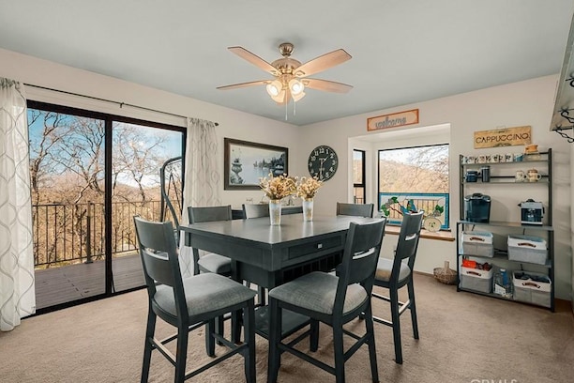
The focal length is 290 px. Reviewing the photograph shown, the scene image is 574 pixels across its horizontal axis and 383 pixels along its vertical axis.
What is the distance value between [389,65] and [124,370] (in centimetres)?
333

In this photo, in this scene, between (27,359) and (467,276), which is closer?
(27,359)

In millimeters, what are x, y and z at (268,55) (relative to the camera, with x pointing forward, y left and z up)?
(2584, 166, 1217)

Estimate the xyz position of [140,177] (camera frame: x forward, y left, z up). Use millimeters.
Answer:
(4385, 2257, 208)

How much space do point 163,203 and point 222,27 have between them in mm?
2997

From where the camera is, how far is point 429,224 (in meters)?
4.21

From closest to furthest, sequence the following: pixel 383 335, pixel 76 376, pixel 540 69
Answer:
pixel 76 376
pixel 383 335
pixel 540 69

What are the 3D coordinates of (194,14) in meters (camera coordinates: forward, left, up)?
(2.02, 0.65, 1.25)

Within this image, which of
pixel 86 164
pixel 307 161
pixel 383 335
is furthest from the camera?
pixel 307 161

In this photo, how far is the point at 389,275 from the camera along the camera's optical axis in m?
2.10

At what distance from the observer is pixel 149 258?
5.05 feet

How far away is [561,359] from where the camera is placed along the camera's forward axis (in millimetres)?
2008

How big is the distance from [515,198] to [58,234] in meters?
6.08

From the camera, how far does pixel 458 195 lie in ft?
12.3

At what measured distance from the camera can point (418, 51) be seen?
2.55 meters

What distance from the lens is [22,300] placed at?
2545 mm

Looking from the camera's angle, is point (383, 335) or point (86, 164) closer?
point (383, 335)

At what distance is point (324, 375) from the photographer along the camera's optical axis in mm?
1810

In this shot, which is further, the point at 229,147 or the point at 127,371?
the point at 229,147

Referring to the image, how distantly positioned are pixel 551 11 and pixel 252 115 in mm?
3561

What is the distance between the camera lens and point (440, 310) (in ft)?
9.28

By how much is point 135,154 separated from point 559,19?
4727mm

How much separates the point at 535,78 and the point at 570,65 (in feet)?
7.74
